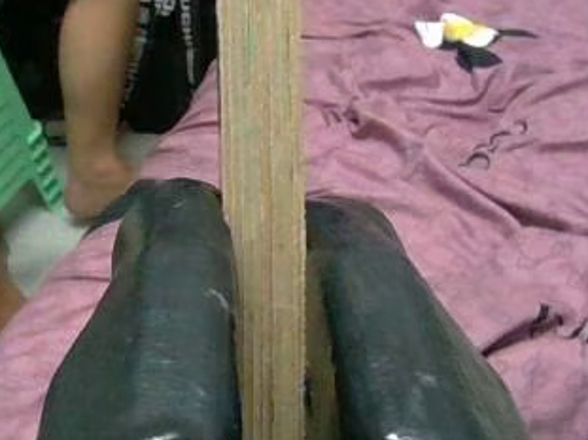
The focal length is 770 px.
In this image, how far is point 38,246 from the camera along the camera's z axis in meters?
1.221

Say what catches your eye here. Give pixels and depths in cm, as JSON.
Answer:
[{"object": "book", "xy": [258, 10], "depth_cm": 8.1}]

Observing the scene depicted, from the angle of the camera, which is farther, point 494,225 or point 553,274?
point 494,225

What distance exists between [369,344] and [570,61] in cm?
77.5

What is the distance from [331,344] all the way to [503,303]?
429mm

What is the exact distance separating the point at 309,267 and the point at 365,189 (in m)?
0.573

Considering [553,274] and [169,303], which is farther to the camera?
[553,274]

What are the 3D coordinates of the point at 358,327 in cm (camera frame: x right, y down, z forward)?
(0.5, 0.9, 6.9)

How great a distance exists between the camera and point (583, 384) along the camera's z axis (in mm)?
441

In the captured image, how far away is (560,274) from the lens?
0.516m

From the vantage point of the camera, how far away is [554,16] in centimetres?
86.5

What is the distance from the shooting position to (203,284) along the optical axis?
0.071 meters

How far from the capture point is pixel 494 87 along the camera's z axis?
0.761 meters

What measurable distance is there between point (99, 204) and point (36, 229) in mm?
123

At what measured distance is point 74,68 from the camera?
111.2 cm

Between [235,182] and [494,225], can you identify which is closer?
[235,182]

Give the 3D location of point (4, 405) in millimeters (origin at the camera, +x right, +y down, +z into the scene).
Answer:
(-189, 122, 494)

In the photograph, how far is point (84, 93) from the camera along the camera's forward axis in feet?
3.699
